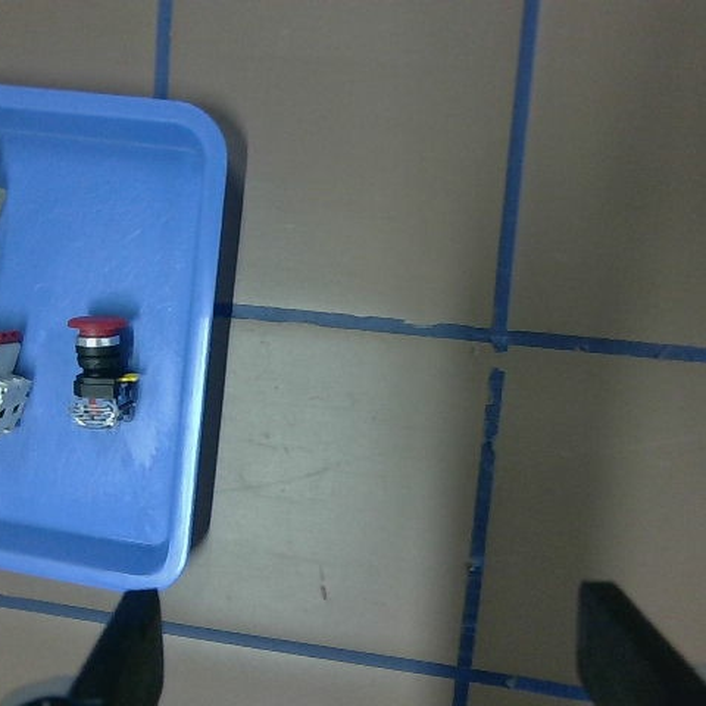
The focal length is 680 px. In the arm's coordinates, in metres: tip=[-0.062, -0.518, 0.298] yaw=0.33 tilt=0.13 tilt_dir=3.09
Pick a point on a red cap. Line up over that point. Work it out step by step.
Red cap: pixel (93, 327)
Where the gripper would land: (389, 410)
Gap right in the picture ≈ -0.197 m
Gap up in the picture ≈ 0.061 m
Picture right, in the arm's axes = (cos(yaw), sin(yaw)) = (cos(0.33), sin(0.33)) = (0.946, 0.324)
Picture up, in the arm's axes = (-sin(yaw), cos(yaw)) = (-0.324, 0.946)
Move = gap right × picture right + gap up × picture up = -0.197 × (0.946, 0.324) + 0.061 × (-0.324, 0.946) = (-0.206, -0.006) m
Target = tip + move = (-0.062, -0.518) + (-0.206, -0.006) = (-0.268, -0.524) m
Length of the move = √((-0.206)² + (-0.006)²) = 0.206 m
Lined up to begin with (within 0.02 m)? 0.206 ≥ 0.02, so no
